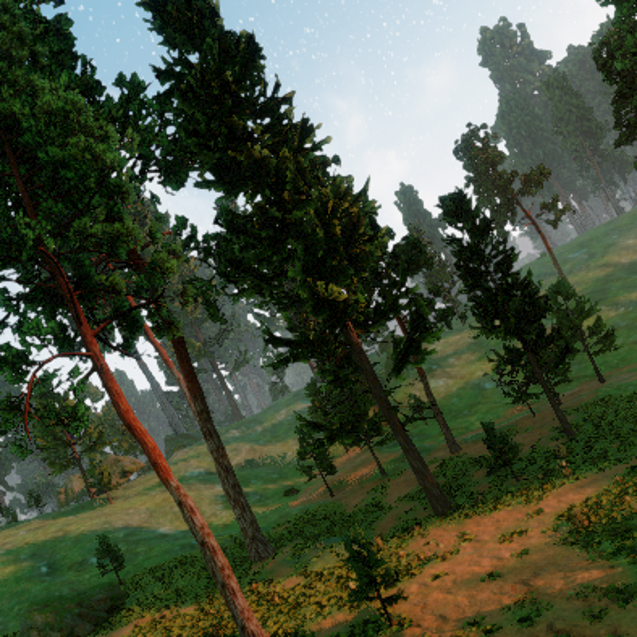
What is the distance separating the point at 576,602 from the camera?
14051 millimetres

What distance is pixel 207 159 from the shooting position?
1095 inches

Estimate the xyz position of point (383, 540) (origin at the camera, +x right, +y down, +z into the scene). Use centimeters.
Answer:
(354, 1207, 2644)

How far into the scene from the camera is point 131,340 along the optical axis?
26.2 m

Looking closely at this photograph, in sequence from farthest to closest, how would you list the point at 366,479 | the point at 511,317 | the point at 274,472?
the point at 274,472 > the point at 366,479 > the point at 511,317

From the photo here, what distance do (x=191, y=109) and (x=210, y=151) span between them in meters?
2.77

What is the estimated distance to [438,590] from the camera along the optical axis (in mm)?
18018

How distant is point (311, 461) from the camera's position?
5602cm

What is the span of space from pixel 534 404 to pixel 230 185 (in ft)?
101

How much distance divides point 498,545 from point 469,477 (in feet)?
32.8

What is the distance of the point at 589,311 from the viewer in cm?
3992

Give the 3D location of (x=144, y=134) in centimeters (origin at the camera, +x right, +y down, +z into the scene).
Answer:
(-842, -861, 2673)

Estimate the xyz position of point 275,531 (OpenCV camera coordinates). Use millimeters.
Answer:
(-3079, 15339, 35197)

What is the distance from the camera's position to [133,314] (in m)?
25.1

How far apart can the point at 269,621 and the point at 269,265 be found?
2001cm

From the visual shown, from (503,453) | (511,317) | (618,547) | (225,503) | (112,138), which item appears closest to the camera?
(618,547)

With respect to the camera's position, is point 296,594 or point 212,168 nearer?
point 296,594

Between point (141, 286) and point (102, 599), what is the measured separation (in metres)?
18.4

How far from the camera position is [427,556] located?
863 inches

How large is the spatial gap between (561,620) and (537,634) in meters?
0.84

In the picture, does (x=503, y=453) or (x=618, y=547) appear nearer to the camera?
(x=618, y=547)

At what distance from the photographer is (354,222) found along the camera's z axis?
25754 mm

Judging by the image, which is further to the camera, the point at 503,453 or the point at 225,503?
the point at 225,503
